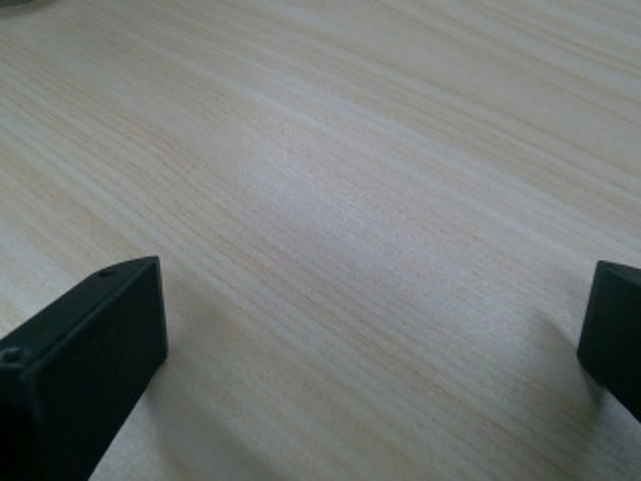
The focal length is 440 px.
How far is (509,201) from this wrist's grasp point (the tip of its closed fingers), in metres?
0.043

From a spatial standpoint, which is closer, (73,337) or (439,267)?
(73,337)

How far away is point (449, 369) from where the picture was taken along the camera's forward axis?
0.306 feet

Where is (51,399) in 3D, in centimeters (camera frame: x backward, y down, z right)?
(-5.4, 2.0, -3.4)

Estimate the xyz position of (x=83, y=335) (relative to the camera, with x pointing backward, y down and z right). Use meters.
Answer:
(-0.060, 0.013, -0.033)

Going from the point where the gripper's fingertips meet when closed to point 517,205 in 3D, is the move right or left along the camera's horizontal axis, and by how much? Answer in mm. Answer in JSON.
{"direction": "right", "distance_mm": 41}

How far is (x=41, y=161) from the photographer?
0.120 m

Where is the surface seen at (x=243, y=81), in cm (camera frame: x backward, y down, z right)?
(-13.4, -4.9, -2.4)

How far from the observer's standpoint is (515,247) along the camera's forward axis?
0.350 feet

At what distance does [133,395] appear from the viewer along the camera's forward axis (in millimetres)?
73

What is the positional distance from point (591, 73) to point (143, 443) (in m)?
0.161

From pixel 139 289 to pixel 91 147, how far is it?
6.8 centimetres

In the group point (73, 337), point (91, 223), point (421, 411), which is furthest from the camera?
point (91, 223)

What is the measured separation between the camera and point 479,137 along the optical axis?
0.123m

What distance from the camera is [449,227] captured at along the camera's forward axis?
0.110m

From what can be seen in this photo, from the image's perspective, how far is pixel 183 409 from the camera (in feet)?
0.295

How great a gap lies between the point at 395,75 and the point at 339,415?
0.330 feet

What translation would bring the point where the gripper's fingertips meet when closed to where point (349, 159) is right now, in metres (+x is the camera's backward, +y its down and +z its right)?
(-0.007, -0.031, -0.003)

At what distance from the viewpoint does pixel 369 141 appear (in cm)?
12.3

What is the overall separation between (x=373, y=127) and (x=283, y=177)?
0.031 meters

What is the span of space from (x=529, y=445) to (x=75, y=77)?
0.518ft

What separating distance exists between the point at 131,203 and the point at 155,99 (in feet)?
0.121

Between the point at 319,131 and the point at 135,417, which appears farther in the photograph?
the point at 319,131

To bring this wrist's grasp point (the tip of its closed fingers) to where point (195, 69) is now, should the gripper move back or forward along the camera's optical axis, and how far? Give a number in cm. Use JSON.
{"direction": "forward", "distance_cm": 2.4}

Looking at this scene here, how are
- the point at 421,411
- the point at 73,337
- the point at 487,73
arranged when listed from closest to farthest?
the point at 73,337, the point at 421,411, the point at 487,73

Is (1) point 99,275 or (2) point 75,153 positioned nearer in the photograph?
(1) point 99,275

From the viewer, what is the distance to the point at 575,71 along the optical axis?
5.33 inches
